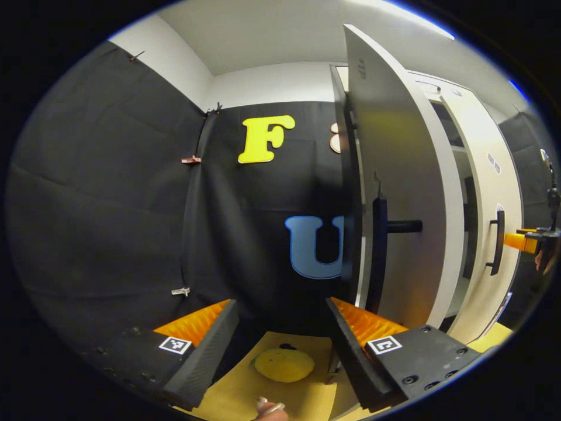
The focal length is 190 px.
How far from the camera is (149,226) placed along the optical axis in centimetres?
60.9

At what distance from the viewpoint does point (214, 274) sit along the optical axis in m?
0.826

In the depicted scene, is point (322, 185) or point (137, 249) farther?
point (322, 185)

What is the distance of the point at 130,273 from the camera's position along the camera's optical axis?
47.8 cm

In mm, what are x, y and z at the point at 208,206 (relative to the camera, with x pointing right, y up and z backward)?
(-358, 22, -878)

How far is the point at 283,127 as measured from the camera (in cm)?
95.2

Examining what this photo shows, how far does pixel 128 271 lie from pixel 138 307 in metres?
0.173

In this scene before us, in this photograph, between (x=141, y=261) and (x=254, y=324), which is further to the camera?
(x=254, y=324)

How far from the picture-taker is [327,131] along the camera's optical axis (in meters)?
0.897

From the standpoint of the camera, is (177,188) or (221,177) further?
(221,177)

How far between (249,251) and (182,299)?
17.48 inches

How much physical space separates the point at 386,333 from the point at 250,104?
129.2cm

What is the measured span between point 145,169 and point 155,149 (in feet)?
0.363

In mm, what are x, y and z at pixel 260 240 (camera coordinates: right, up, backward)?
(-96, -162, -871)

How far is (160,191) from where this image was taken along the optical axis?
0.673 meters

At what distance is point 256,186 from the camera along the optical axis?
2.977 feet

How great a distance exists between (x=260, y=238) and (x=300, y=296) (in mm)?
377

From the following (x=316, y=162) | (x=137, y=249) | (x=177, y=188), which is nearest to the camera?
(x=137, y=249)

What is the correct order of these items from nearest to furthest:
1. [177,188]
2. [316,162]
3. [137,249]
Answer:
[137,249] → [177,188] → [316,162]

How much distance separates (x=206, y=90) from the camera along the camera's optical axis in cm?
110.7

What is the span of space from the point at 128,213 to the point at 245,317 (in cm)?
76.9

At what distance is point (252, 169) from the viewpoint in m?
0.922

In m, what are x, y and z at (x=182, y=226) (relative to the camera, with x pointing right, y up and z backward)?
(-0.470, -0.086, -0.808)
